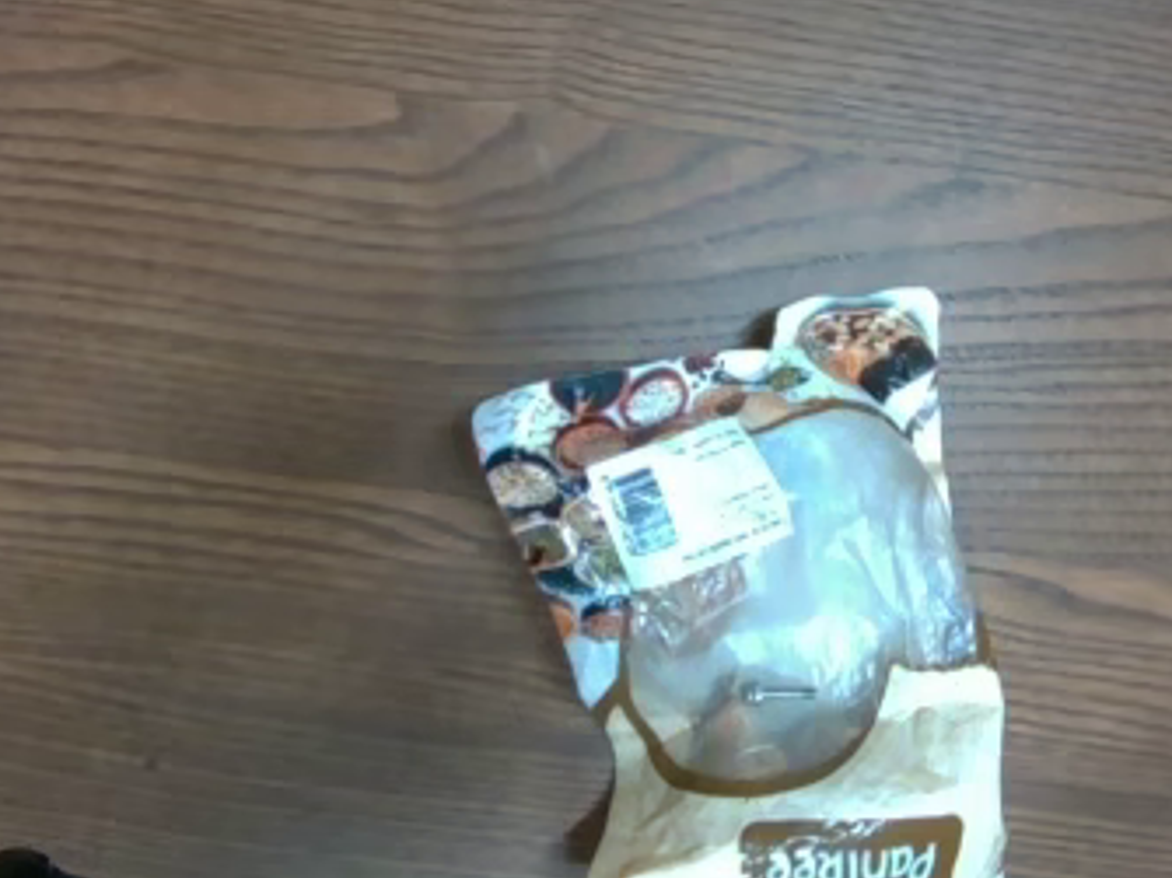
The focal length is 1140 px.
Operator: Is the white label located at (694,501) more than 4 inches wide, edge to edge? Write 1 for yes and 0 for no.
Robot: 0
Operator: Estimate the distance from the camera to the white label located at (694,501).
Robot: approximately 12.5 inches
